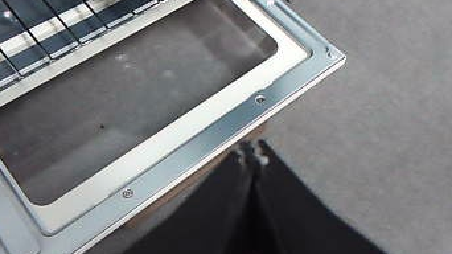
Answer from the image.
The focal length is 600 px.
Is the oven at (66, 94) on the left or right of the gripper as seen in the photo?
Left, I think.
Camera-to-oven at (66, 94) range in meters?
Approximately 0.497 meters.
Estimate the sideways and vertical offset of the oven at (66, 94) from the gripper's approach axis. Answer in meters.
Go 0.154 meters to the left and 0.146 meters down.
